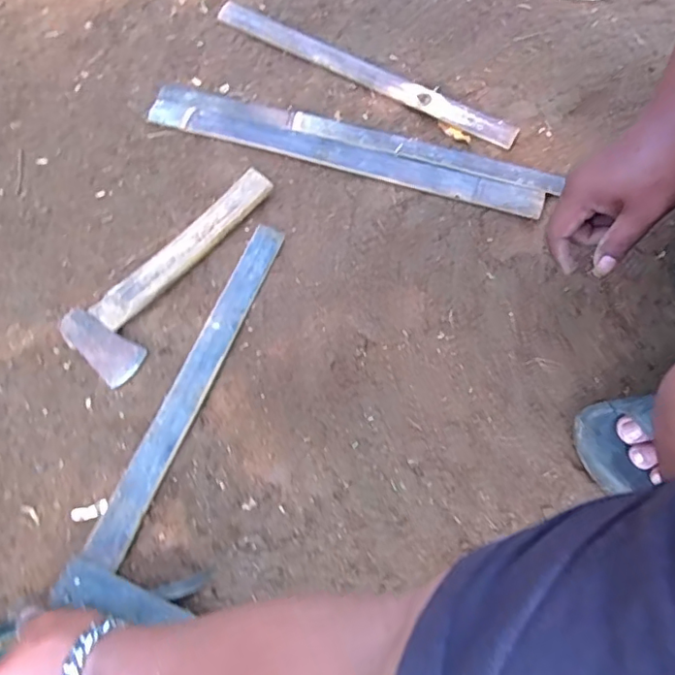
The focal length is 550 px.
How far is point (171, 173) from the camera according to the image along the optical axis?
2.131 ft

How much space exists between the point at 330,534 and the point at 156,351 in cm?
24.4

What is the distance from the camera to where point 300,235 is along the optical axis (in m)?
0.619

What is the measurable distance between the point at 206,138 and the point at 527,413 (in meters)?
0.482

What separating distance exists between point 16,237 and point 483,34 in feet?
2.108

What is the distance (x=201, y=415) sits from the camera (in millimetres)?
525

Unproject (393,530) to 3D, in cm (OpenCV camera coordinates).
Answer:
(4.9, 17.0, 48.5)

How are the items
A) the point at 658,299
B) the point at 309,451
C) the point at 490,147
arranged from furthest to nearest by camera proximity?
the point at 490,147 > the point at 658,299 > the point at 309,451

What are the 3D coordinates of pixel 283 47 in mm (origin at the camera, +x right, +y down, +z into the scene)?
(-71, -385, 733)

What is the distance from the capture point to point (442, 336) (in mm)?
570

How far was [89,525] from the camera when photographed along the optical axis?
1.591 ft

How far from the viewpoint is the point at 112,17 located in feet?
2.446

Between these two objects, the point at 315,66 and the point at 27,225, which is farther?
the point at 315,66

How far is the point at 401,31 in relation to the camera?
75.1 centimetres

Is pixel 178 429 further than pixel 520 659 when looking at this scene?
Yes

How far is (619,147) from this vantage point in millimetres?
430

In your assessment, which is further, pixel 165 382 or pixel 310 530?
pixel 165 382

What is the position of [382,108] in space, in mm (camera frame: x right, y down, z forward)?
(56, -287, 692)

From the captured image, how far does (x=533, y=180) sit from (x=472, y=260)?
12.7cm

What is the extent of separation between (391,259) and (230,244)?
177 mm

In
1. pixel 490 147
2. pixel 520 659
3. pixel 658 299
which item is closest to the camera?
pixel 520 659

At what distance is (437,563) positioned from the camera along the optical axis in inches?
18.77

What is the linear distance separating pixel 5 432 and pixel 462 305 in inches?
18.24
